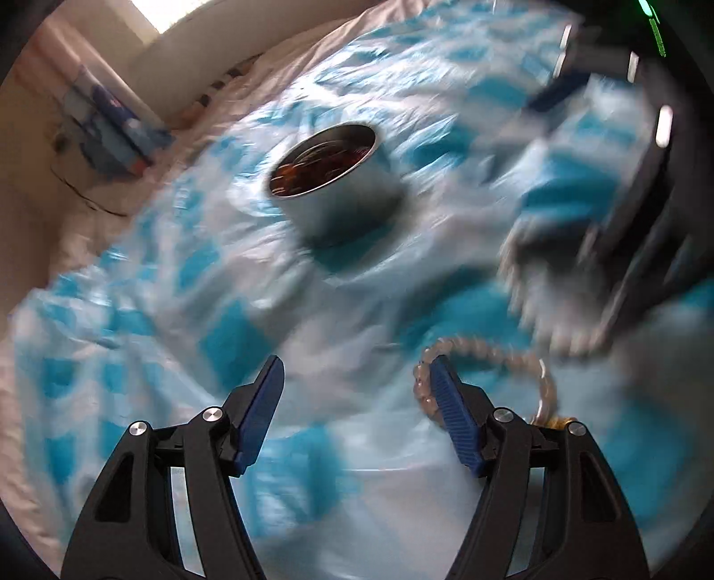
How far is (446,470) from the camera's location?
0.303 feet

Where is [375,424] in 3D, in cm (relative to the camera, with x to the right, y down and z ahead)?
(0.9, 6.3, 12.0)

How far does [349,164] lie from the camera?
198 millimetres

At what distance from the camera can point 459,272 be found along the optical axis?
0.14 m

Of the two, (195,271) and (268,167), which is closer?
(195,271)

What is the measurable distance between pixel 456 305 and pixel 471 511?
99 millimetres

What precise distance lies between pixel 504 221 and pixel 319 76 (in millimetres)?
475

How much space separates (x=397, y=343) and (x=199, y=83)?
3.578 ft

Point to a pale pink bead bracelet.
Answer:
(487, 353)

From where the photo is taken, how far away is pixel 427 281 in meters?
0.14

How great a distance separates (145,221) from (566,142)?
67.9cm

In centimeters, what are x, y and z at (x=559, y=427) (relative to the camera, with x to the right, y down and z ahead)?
(8.5, 5.7, 8.1)

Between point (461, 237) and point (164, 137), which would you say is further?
point (164, 137)

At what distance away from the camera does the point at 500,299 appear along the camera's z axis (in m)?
0.12

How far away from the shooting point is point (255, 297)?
0.19m

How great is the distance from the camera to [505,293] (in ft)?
0.41

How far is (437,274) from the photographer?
0.461ft

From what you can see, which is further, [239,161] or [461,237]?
[239,161]

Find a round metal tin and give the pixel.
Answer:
(333, 179)
